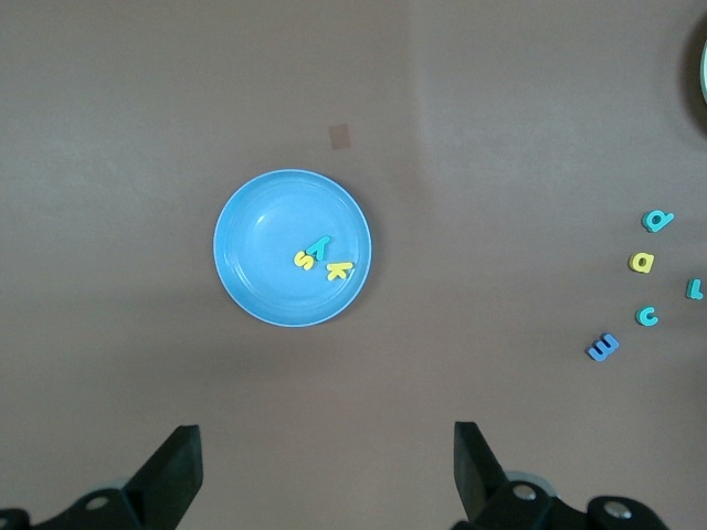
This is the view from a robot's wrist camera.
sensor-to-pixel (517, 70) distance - 521 mm
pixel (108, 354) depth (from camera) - 580 mm
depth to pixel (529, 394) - 574 mm
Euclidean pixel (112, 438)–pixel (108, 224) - 300 mm
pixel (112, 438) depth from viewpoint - 596 mm
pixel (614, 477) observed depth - 587 mm
